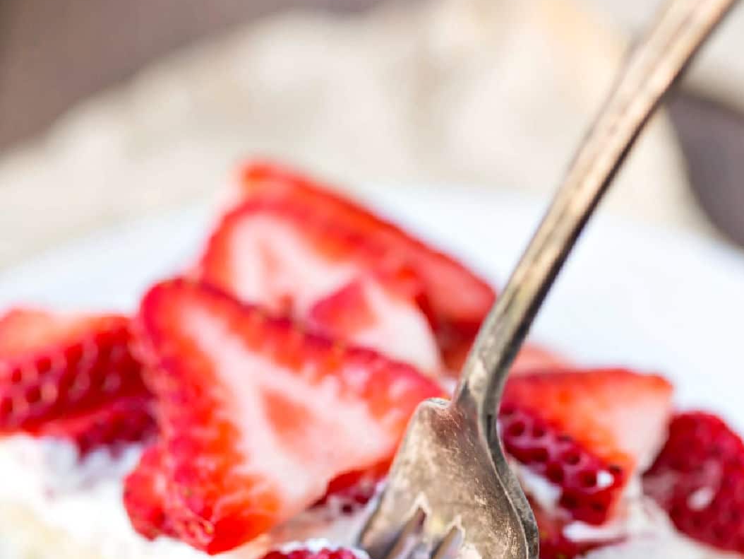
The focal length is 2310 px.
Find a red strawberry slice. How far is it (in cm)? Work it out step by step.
Position in the image: (260, 412)
Endpoints: (149, 379), (395, 447)
Span in the image = sqrt((395 - 149)**2 + (447 - 379)**2) = 255 px
Real span ~ 4.2 cm
Depth = focal length * real span / span in the image = 2310 * 4.2 / 255 = 38.0 cm
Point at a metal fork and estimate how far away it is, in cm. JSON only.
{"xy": [456, 442], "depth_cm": 35.8}
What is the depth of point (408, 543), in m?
0.36
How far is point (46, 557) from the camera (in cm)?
41.4
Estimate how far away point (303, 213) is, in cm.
44.0
